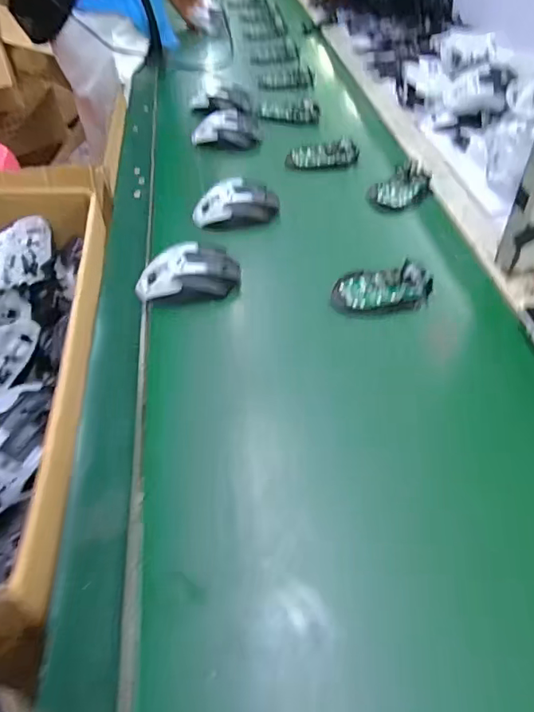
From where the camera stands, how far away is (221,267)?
0.60 metres

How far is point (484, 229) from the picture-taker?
26.96 inches

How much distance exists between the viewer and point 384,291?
22.96 inches

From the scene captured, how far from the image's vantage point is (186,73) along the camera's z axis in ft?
3.61

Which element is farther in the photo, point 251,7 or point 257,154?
point 251,7

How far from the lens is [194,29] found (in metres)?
1.31

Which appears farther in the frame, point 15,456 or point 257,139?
point 257,139

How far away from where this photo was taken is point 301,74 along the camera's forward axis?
1.04 metres

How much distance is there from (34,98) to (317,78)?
1.35 meters

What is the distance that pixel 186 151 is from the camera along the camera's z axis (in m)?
0.85

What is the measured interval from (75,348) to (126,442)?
0.336 ft

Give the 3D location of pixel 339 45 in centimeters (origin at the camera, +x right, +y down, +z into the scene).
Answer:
(17.2, -73.6, 120.1)

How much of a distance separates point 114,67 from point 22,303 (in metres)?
0.70

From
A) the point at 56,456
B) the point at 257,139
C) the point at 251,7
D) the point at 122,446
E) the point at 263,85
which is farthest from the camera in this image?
the point at 251,7

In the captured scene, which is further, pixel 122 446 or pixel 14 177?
pixel 14 177

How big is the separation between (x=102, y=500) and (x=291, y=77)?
93.4 centimetres

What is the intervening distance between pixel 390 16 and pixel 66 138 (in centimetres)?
142.8

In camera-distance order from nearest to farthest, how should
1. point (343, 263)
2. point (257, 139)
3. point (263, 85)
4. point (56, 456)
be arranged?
point (56, 456), point (343, 263), point (257, 139), point (263, 85)

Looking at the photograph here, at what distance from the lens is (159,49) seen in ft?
3.75

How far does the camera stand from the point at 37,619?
371mm

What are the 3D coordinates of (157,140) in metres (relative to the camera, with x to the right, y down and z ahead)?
(-0.184, -0.363, 0.875)

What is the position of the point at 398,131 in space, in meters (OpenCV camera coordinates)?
(0.234, -0.398, 0.899)

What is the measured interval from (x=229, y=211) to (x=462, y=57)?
0.59 m
